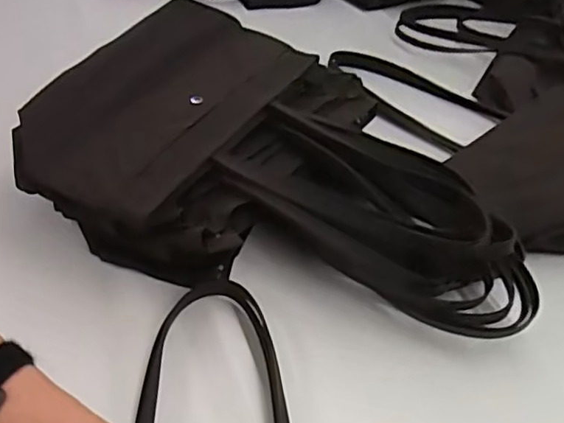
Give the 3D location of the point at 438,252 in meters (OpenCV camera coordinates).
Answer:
(0.153, 0.043, 0.644)

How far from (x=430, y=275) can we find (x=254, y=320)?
0.627 feet

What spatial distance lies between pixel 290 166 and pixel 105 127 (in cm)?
22.4

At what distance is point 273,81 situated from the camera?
2.547ft

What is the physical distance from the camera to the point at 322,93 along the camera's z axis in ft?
2.710

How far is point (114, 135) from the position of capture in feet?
2.025

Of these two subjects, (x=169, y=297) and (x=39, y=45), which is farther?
(x=39, y=45)

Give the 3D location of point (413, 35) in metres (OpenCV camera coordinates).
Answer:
(0.228, -0.322, 1.167)

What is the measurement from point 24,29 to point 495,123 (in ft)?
2.787

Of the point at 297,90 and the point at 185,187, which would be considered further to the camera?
the point at 297,90

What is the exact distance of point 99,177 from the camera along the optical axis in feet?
1.891

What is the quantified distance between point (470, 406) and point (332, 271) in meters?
0.211

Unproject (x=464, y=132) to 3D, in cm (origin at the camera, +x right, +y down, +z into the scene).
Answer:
(25.3, -11.3, 93.1)

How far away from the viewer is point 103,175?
58.1cm

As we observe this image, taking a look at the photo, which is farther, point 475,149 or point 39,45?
point 39,45

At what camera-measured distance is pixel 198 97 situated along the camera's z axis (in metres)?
0.711

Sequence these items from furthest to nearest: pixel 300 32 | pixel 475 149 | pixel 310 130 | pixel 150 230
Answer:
pixel 300 32
pixel 475 149
pixel 310 130
pixel 150 230

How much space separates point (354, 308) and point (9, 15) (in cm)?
85.4

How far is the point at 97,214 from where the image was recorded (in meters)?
0.586

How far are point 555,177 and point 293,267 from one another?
1.143 feet

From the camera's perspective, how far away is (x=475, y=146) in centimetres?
92.1

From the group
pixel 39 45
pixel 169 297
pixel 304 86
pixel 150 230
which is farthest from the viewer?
pixel 39 45

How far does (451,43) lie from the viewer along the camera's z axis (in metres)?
1.141
